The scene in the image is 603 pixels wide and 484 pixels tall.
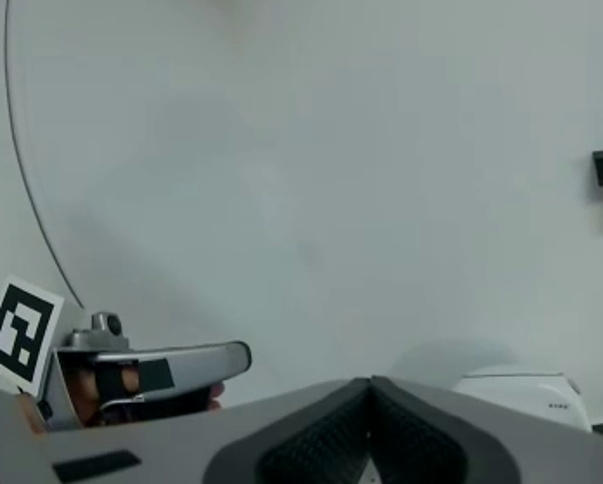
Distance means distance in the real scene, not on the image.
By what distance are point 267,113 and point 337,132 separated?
1.021 ft

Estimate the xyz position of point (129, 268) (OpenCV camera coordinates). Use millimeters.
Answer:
(-403, 56, 585)

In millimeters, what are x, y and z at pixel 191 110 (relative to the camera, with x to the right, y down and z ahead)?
(-361, -411, 793)

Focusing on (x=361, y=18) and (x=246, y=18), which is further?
(x=246, y=18)

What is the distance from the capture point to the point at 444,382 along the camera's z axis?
2.643 feet

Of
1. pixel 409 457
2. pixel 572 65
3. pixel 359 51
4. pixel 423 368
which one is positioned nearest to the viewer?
pixel 409 457

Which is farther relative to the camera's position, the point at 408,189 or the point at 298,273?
the point at 298,273

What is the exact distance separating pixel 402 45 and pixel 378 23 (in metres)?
0.117

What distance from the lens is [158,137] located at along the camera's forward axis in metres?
0.697

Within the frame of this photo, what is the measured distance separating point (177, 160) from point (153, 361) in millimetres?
708

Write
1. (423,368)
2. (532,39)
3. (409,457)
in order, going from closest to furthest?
(409,457), (532,39), (423,368)

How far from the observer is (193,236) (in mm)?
734

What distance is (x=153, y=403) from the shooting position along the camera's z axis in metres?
0.152

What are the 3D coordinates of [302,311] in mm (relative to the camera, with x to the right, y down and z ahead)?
(-2, 259, 973)

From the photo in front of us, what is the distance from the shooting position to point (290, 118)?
3.016 ft

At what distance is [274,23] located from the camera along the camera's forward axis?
86.2 cm

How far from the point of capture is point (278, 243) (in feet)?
3.218

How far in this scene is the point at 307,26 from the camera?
2.603 ft

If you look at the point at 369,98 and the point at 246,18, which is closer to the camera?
the point at 369,98

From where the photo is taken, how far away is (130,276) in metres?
0.585

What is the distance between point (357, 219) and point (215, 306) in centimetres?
51.4

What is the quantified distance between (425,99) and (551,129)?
364 mm

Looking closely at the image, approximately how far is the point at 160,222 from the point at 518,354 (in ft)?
3.739
